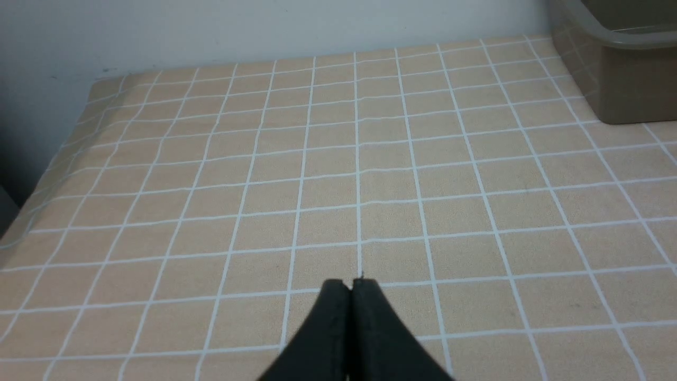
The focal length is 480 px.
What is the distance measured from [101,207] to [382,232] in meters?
0.244

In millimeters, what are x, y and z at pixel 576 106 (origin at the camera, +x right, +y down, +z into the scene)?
(211, -81, 429)

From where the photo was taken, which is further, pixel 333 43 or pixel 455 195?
pixel 333 43

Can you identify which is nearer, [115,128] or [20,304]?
[20,304]

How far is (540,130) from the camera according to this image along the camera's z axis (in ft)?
1.351

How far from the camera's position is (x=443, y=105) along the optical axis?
0.461 metres

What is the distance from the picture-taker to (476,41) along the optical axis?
0.547 meters

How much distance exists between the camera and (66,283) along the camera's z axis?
0.349 m

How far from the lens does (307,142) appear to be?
445mm

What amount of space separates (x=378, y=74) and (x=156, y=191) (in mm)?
261

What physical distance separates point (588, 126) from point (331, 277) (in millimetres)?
257

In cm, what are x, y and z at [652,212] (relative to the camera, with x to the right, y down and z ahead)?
(21.4, 1.1, 32.9)

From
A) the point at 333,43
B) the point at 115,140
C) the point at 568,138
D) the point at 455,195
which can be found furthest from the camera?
the point at 333,43

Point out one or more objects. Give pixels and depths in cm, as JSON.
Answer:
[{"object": "box", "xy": [619, 80], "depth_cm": 36.1}]

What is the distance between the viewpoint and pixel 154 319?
31.5 centimetres

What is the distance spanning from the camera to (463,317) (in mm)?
287

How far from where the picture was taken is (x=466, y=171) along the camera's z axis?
38.6 centimetres

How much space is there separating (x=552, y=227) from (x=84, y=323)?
32.3cm
